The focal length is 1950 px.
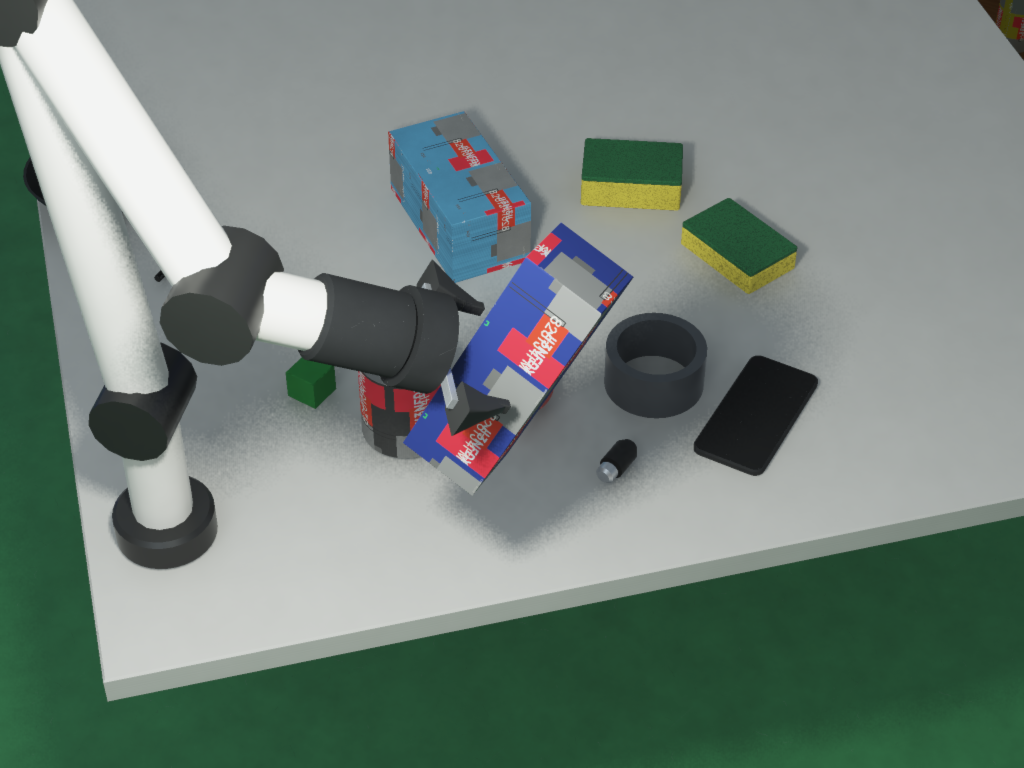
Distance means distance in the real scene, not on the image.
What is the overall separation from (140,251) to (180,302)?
2.250 feet

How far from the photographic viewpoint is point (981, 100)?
222.3 centimetres

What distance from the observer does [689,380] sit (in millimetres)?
1838

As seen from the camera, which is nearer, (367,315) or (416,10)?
(367,315)

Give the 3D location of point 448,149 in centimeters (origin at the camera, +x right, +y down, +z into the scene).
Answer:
(-6.6, -24.3, 202.8)

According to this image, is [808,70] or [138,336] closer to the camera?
[138,336]

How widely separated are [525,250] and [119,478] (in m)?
0.484

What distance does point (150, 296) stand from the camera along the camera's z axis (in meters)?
1.980

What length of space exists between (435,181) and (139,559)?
517 millimetres

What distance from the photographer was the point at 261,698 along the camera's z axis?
2442 millimetres

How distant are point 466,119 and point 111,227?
650 millimetres

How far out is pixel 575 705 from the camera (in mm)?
2436

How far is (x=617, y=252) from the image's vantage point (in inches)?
79.99

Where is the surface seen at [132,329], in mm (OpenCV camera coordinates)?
(-302, -43, 1554)

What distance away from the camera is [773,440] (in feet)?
5.996

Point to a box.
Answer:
(459, 196)

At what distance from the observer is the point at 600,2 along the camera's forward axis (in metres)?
2.362

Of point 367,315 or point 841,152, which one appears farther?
point 841,152

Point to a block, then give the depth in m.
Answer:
(310,382), 1.845 m
